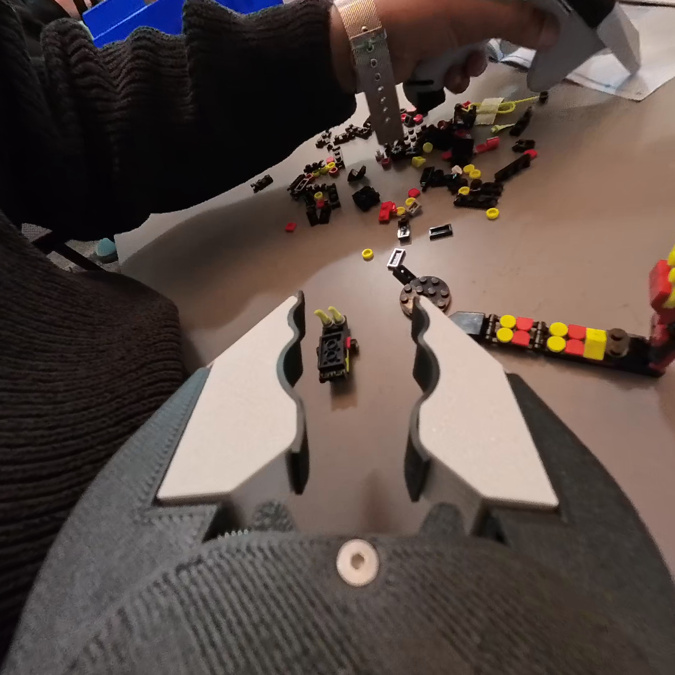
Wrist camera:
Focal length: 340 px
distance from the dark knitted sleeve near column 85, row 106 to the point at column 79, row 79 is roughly 16mm
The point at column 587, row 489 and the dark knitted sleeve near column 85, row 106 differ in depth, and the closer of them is the point at column 587, row 489.
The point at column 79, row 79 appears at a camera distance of 248mm.
